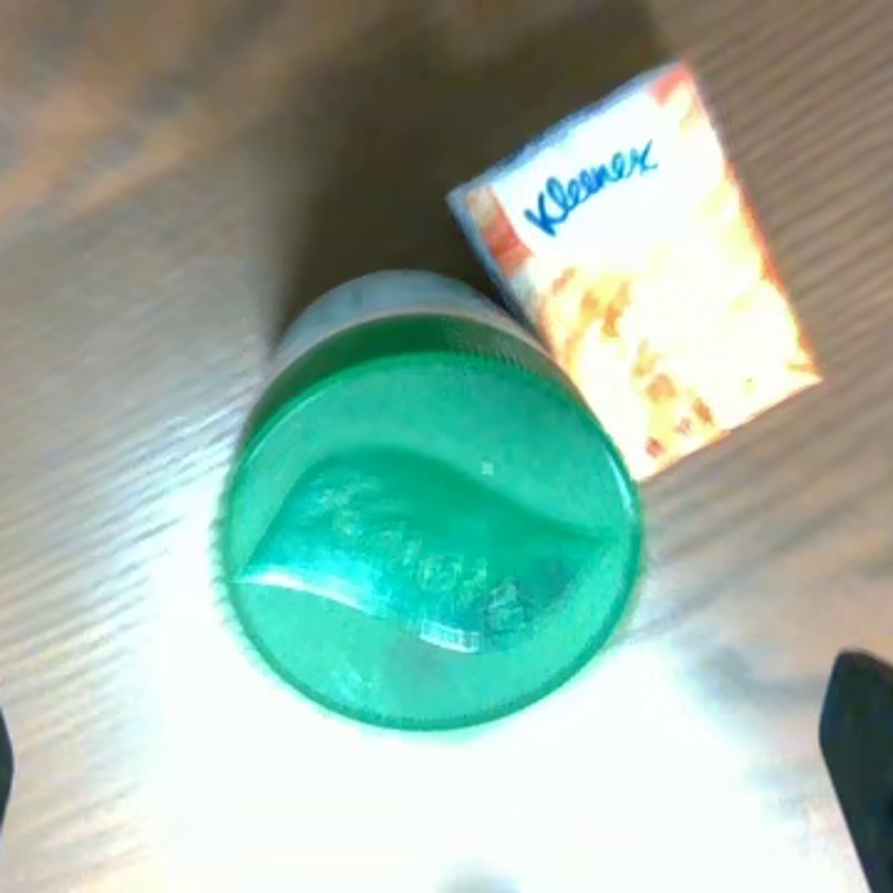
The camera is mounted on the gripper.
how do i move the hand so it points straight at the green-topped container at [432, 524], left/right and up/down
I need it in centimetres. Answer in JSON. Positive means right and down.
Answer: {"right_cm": 0.5, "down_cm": -1.2}
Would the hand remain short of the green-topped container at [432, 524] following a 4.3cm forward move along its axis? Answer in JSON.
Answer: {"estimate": false}
